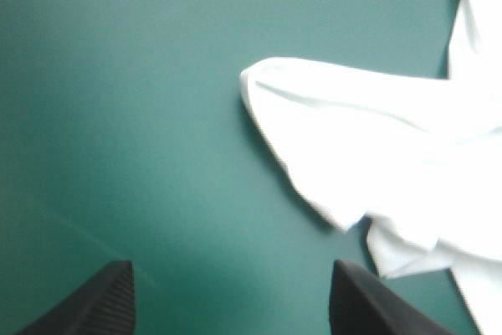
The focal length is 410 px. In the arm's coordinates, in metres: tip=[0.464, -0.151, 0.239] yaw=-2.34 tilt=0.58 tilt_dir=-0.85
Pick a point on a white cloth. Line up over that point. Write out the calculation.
White cloth: pixel (396, 150)
Going straight down, the gripper lands at: (223, 278)
Error right in the image ≈ 0.122 m
Error up in the image ≈ 0.083 m
Image right, in the arm's axes = (cos(yaw), sin(yaw)) = (cos(-2.34), sin(-2.34)) = (-0.696, -0.718)
Image up, in the arm's axes = (-sin(yaw), cos(yaw)) = (0.718, -0.696)
Move = error right × image right + error up × image up = 0.122 × (-0.696, -0.718) + 0.083 × (0.718, -0.696) = (-0.025, -0.145) m
New position = tip + move = (0.464, -0.151) + (-0.025, -0.145) = (0.439, -0.296) m
Distance to move = √((-0.025)² + (-0.145)²) = 0.147 m
Lined up already (within 0.02 m)? 0.147 ≥ 0.02, so no
